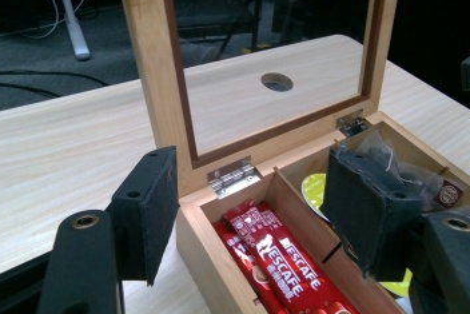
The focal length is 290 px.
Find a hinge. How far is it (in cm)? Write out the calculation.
Pixel: (235, 177)
Edges: (228, 166), (238, 189)
Apparent size = √((238 − 228)² + (189 − 166)²) = 25 px
Physical size ≈ 1.9 cm
Distance from the camera = focal length × physical size / apparent size = 290 × 1.9 / 25 = 22.0 cm
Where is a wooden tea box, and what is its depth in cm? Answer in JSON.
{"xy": [325, 70], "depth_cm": 25.4}
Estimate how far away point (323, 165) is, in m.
0.269
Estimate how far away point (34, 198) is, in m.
0.263
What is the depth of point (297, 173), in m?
0.245
